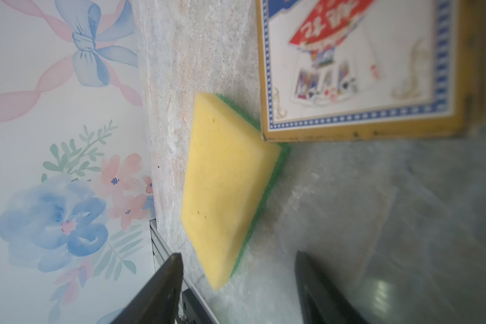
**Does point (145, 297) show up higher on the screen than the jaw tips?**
No.

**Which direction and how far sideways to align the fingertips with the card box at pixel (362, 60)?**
Right by 3.4 centimetres.

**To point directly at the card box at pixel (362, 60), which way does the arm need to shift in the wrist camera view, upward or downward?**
Up.

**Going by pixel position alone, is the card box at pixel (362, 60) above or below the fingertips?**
Above.

